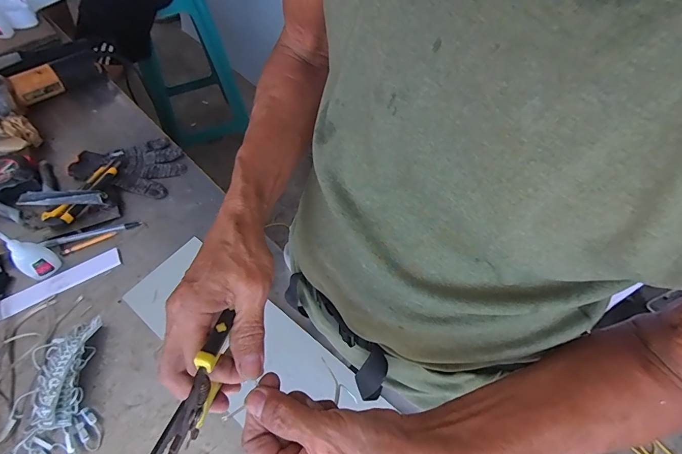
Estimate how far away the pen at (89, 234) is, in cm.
60.4
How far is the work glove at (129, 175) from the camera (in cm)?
68.8
